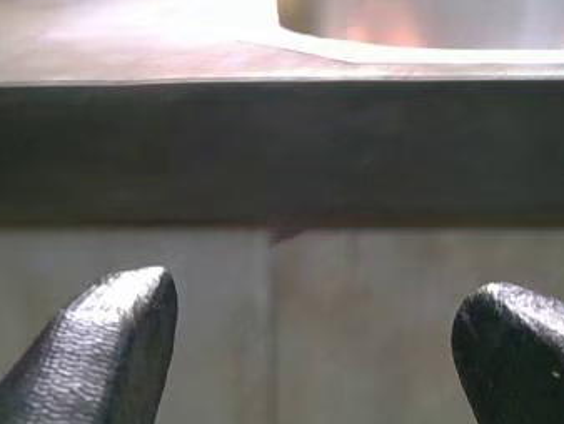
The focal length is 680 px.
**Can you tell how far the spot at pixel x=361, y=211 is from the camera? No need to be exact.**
The camera is 38 cm from the spot at pixel x=361, y=211.

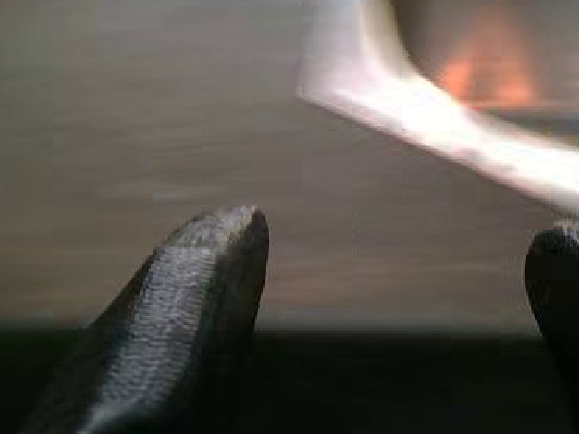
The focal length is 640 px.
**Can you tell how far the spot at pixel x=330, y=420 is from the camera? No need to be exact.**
The camera is 12 cm from the spot at pixel x=330, y=420.

